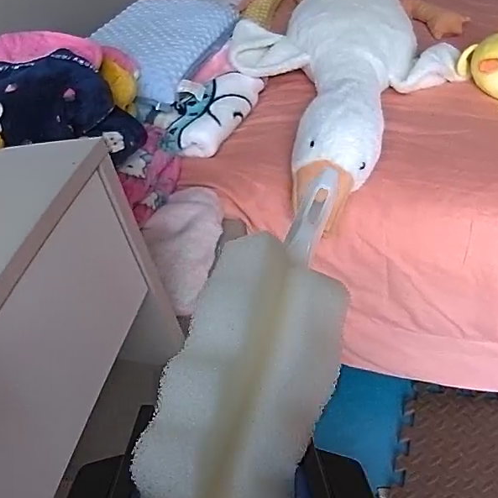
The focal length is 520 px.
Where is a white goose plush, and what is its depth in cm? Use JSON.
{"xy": [353, 38], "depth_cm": 87.0}
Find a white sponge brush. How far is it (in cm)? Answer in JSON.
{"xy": [245, 390], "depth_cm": 10.8}
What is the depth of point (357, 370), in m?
1.070
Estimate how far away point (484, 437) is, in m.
0.886
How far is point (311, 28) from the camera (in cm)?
93.0
